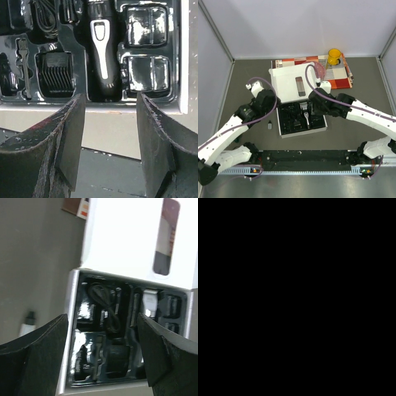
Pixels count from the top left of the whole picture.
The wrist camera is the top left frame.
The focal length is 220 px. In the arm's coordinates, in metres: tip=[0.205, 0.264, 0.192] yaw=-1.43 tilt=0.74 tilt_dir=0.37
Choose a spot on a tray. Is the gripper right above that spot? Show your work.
Tray: at (147, 26)
Going straight down, the gripper lands at: (134, 67)
Gap right in the image ≈ 0.015 m
Gap up in the image ≈ 0.051 m
Image right, in the arm's axes = (cos(yaw), sin(yaw)) = (cos(-1.43), sin(-1.43)) = (0.140, -0.990)
Image up, in the arm's axes = (-sin(yaw), cos(yaw)) = (0.990, 0.140)
Move = gap right × image right + gap up × image up = 0.015 × (0.140, -0.990) + 0.051 × (0.990, 0.140) = (0.053, -0.008) m
Goal = tip + move = (0.205, 0.264) + (0.053, -0.008) = (0.258, 0.256) m
Distance to move = √(0.053² + (-0.008)²) = 0.054 m
Lined up (within 0.02 m)? 0.054 ≥ 0.02, so no
